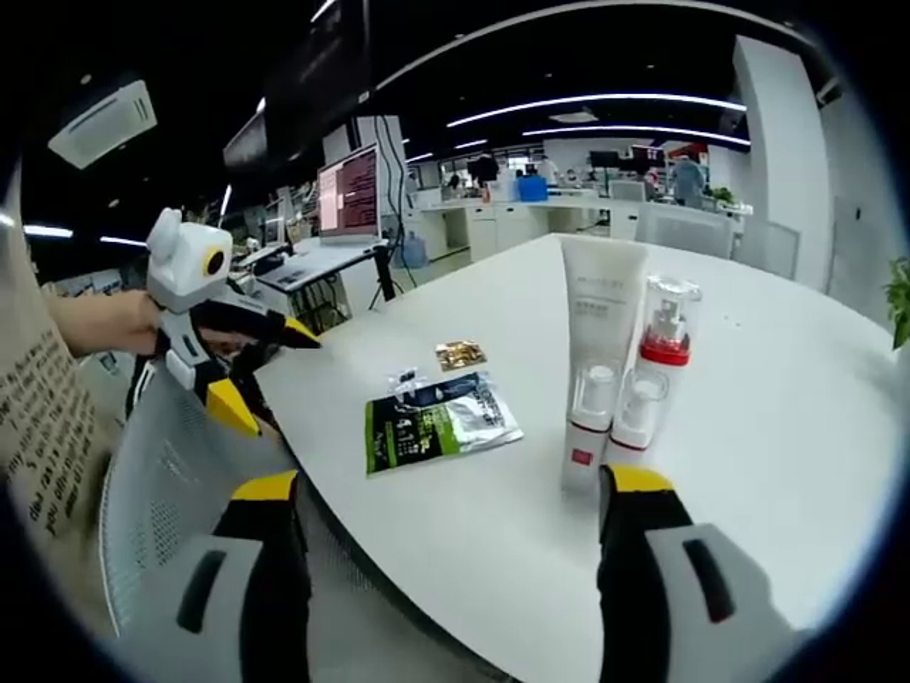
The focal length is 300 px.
### What length does the green packet have? Report lengths in millimetres.
158

